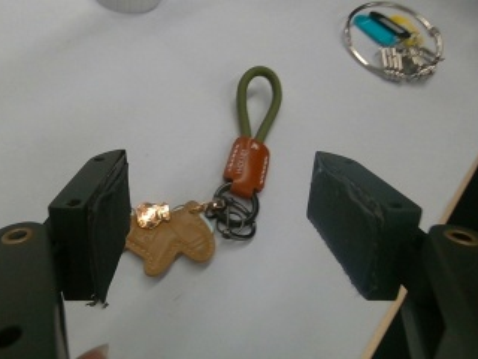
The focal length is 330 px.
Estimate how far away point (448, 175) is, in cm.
24.1
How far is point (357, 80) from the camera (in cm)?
27.5
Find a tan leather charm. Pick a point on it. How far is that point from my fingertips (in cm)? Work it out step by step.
Where the fingertips would meet: pixel (214, 165), depth ≈ 10.8 cm
Tan leather charm: pixel (181, 235), depth ≈ 17.5 cm
Forward = object depth − fingertip depth = 17.5 − 10.8 = 6.7 cm
Right of the fingertips ≈ -1.5 cm
Down from the fingertips ≈ 3.5 cm
Distance = √(forward² + right² + down²) = √(6.7² + (-1.5)² + 3.5²) = 7.7 cm
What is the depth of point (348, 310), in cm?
17.9
